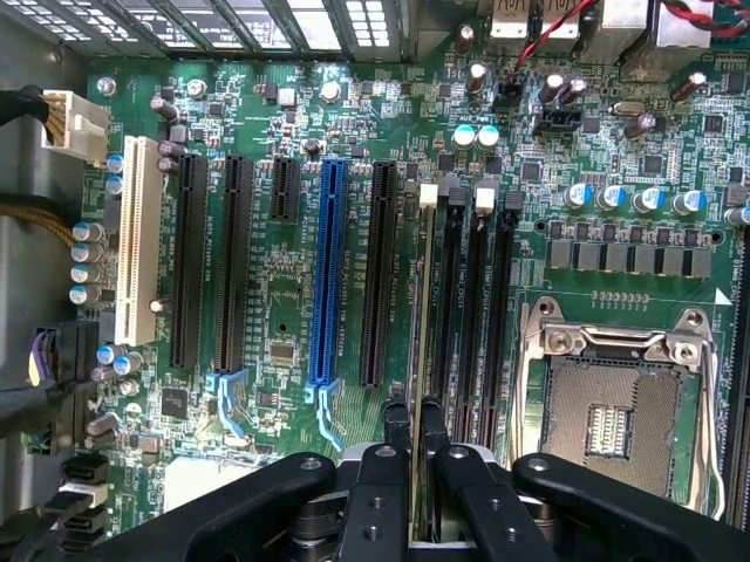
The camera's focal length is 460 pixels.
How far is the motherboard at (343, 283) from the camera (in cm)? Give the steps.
True span ≈ 27.2 cm
Endpoints: (71, 291), (739, 272)
Span in pixels = √((739 - 71)² + (291 - 272)²) = 668 px
Depth = focal length · true span / span in pixels = 460 · 27.2 / 668 = 18.7 cm
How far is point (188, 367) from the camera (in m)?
0.194
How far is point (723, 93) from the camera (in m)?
0.175
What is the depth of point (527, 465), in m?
0.105
